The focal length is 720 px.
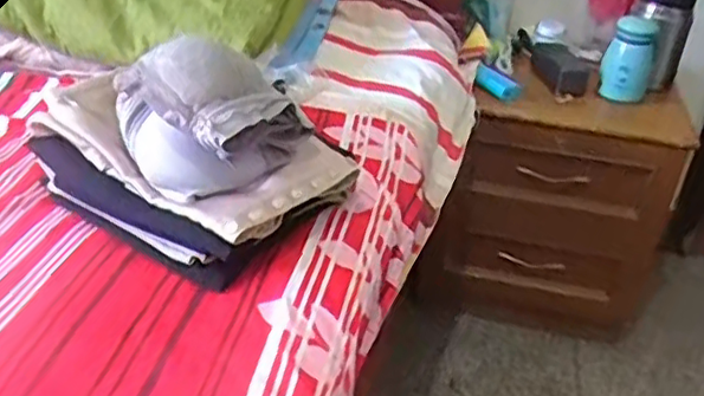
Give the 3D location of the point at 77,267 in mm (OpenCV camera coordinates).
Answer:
(-254, 65, 665)

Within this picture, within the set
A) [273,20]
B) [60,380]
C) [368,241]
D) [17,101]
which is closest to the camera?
[60,380]

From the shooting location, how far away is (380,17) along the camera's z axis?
4.084ft

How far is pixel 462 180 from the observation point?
121.8cm

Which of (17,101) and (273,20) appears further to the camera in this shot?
(273,20)

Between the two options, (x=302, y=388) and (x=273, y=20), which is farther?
(x=273, y=20)

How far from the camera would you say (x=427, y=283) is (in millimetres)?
1321

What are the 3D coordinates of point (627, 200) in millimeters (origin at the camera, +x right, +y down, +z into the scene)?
(469, 4, 1217)

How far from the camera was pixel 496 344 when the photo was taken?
1.323 metres

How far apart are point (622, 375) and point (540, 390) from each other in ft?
0.557

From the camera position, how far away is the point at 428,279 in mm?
1321

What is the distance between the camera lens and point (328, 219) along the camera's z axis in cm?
78.1

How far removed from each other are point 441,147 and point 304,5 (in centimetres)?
31.5

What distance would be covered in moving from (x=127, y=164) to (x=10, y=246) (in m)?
0.134

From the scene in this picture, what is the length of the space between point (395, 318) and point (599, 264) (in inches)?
14.91

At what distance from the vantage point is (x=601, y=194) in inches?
47.64

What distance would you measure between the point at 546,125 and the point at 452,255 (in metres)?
0.289

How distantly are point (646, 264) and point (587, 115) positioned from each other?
299mm

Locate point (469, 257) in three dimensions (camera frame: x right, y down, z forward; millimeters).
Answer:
(214, 108, 1307)

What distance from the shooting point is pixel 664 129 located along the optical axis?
1.205 meters

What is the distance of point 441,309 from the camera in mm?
1328

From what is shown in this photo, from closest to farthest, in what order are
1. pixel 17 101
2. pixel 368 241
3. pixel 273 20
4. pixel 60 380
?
1. pixel 60 380
2. pixel 368 241
3. pixel 17 101
4. pixel 273 20

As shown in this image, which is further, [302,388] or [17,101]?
[17,101]
